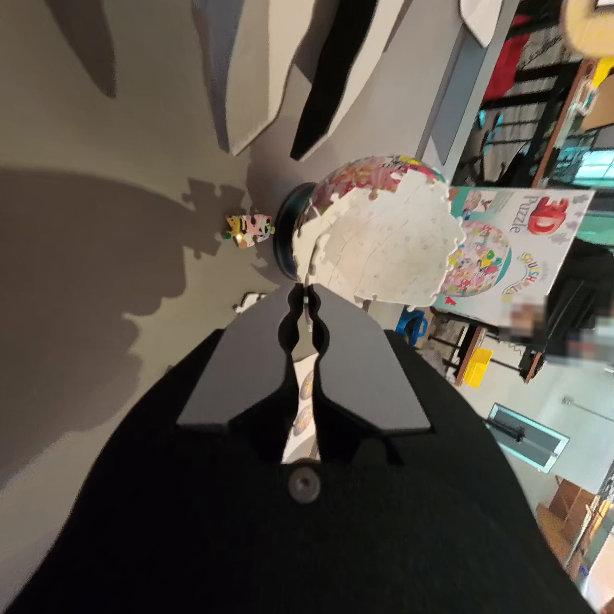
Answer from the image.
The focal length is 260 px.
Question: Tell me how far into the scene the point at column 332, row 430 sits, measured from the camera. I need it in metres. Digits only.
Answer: 0.07

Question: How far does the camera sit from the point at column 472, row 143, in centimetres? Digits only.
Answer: 254

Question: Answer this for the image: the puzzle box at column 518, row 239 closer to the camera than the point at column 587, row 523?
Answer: Yep

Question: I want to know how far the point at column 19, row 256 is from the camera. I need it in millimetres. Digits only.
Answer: 113

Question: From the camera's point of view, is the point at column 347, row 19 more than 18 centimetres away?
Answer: Nope

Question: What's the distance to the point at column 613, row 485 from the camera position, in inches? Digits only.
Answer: 152

